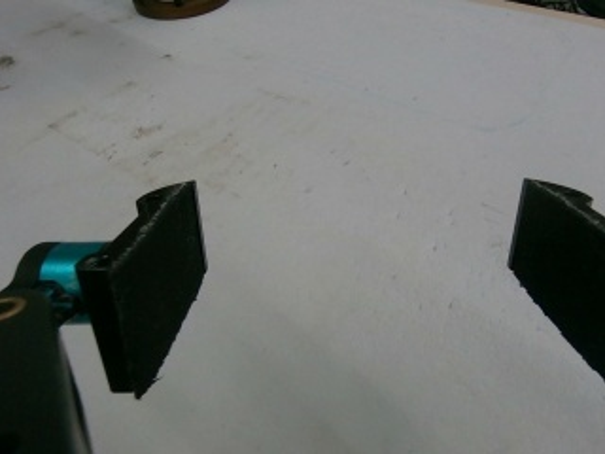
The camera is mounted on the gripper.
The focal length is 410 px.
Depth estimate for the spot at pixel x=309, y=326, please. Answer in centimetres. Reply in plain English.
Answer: Seen from the camera, the spot at pixel x=309, y=326 lies at a depth of 18.2 cm.
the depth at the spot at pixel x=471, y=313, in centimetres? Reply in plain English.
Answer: Measured from the camera, the spot at pixel x=471, y=313 is 17.8 cm away.
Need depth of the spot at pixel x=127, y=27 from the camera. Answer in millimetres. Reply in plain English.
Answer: The camera is separated from the spot at pixel x=127, y=27 by 428 mm.
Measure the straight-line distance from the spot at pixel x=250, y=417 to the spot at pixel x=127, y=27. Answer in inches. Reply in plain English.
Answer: distance from the spot at pixel x=250, y=417 to the spot at pixel x=127, y=27 is roughly 16.4 in
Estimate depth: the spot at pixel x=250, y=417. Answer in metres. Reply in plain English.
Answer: The range from the camera to the spot at pixel x=250, y=417 is 0.159 m.
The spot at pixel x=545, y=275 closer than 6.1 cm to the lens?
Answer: no
